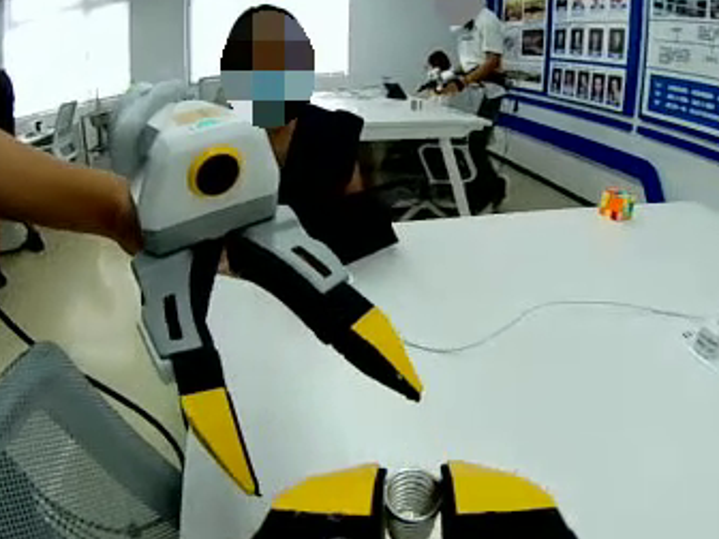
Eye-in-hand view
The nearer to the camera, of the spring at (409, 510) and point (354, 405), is the spring at (409, 510).
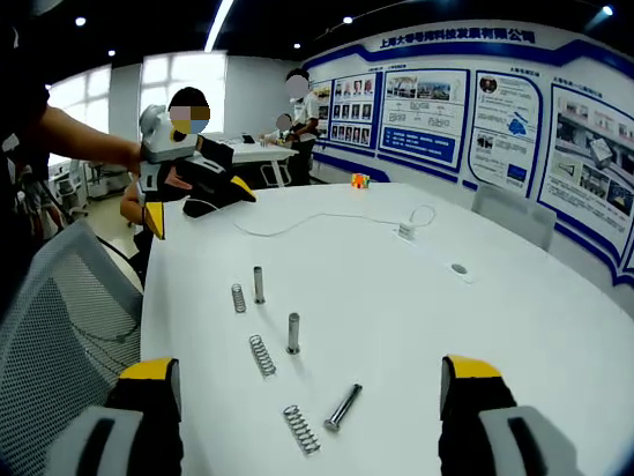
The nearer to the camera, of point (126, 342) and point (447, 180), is point (126, 342).
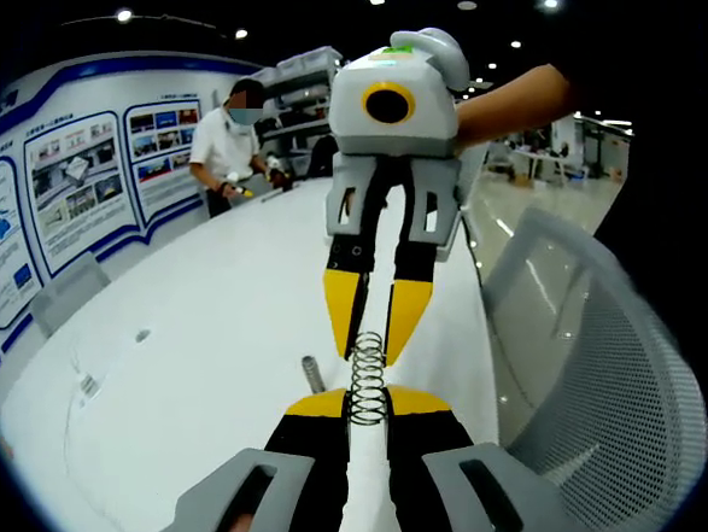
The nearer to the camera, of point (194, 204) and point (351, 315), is point (351, 315).
